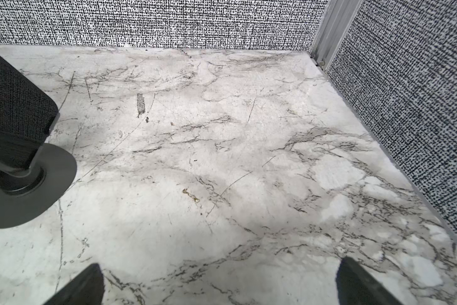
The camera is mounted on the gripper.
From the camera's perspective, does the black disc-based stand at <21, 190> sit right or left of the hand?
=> left
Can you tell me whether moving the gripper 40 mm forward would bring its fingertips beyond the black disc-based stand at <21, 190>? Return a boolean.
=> False
